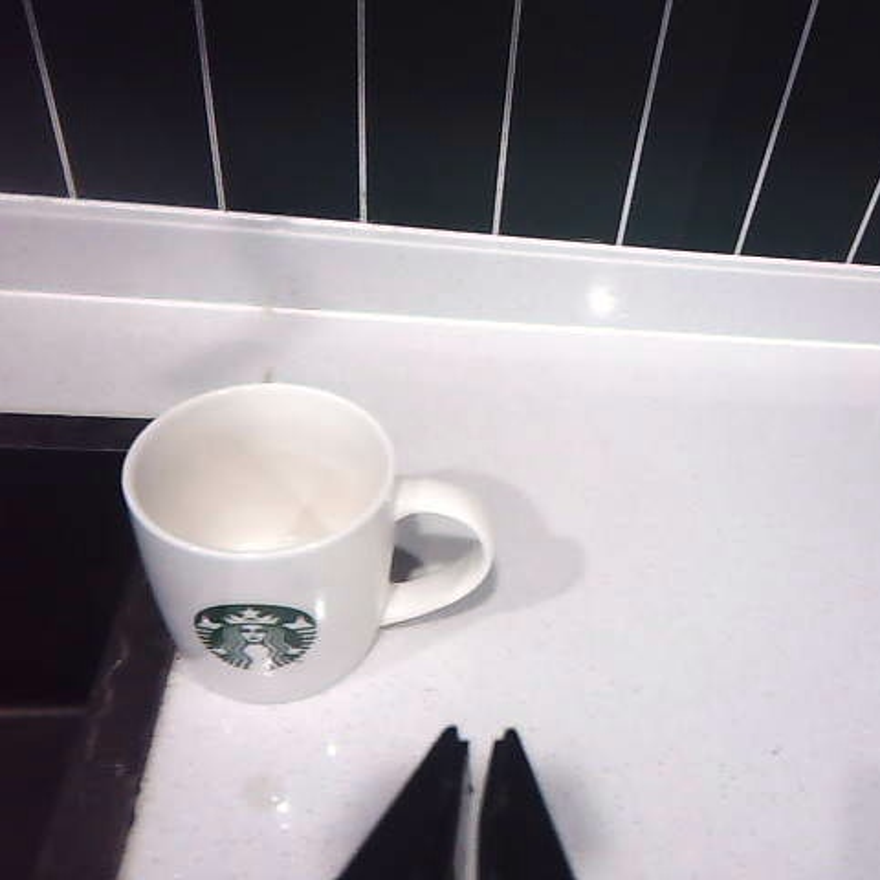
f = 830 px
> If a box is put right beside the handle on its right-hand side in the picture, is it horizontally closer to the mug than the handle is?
no
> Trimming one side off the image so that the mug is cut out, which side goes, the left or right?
left
